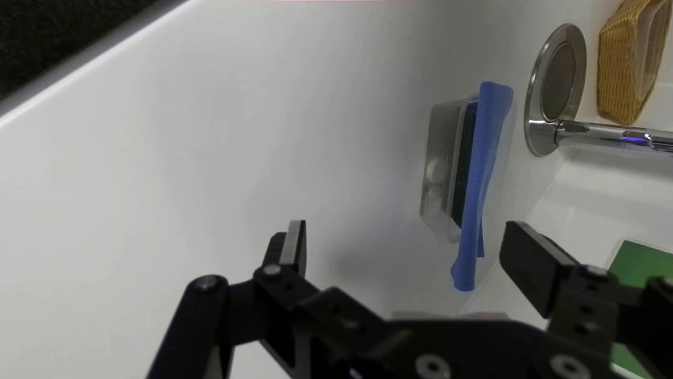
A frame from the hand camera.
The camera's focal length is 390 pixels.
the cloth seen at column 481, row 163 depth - 14.7 in
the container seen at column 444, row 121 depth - 17.9 in
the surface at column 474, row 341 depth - 3.7 in
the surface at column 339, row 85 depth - 13.5 in
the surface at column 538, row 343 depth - 3.6 in
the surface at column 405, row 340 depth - 3.3 in
